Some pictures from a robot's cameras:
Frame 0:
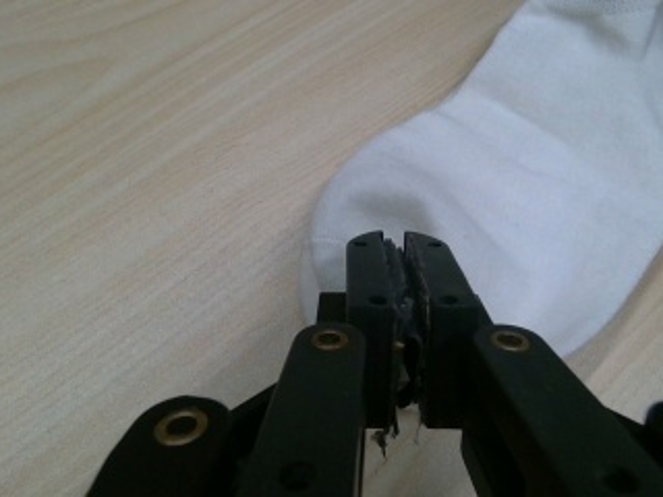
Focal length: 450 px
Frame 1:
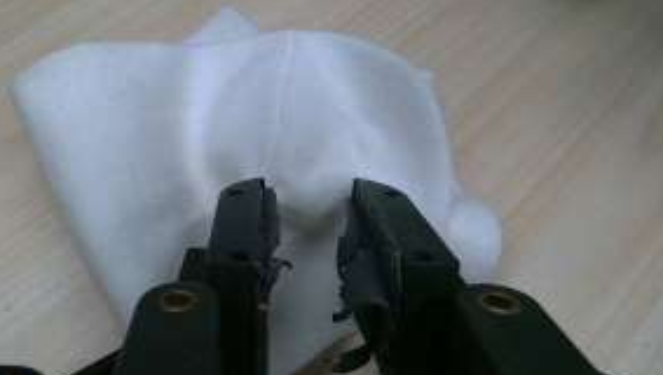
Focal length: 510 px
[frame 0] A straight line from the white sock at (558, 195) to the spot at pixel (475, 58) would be 0.074 meters long.
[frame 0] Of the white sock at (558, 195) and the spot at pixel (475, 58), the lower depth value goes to the white sock at (558, 195).
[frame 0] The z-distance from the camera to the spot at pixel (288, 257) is 0.133 meters.
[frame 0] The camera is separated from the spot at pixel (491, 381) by 0.061 meters.
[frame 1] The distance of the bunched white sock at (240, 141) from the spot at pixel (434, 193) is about 0.040 meters.
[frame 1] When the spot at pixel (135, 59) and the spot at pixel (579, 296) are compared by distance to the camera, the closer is the spot at pixel (135, 59).
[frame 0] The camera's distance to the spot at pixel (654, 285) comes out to 0.131 meters.
